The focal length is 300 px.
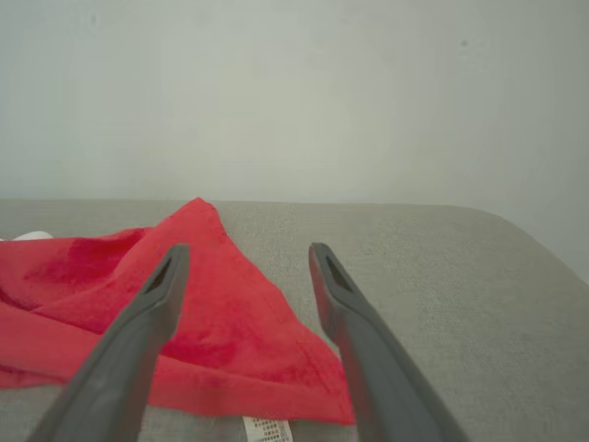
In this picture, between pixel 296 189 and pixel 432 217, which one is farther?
pixel 296 189

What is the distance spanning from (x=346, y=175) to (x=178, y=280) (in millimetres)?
489

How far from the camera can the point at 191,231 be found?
290 mm

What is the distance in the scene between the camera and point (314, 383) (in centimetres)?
18.3

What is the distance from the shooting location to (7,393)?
0.166m

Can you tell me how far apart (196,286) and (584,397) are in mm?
276

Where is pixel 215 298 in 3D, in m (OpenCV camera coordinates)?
(-0.063, 0.061, 0.233)

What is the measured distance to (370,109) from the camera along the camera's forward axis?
496mm

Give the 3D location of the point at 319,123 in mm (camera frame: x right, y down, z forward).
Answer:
(41, -162, 504)

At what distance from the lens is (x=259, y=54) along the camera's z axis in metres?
0.451

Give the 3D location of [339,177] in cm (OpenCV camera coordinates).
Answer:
(8.0, -7.9, 55.3)

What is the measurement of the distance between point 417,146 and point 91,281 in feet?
1.665

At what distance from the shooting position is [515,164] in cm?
54.5

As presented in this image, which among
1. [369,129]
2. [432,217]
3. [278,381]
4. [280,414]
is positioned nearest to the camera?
[280,414]

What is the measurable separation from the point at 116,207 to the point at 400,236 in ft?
1.182

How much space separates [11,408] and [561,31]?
731 mm

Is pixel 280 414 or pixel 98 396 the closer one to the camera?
pixel 98 396

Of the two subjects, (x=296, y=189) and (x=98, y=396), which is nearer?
(x=98, y=396)

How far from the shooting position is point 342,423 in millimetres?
166

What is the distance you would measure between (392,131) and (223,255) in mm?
372

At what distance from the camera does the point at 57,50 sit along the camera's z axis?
0.430 m

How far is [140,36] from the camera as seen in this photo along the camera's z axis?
42.9 cm

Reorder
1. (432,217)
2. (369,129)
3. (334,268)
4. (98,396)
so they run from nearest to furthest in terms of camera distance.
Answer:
1. (98,396)
2. (334,268)
3. (432,217)
4. (369,129)
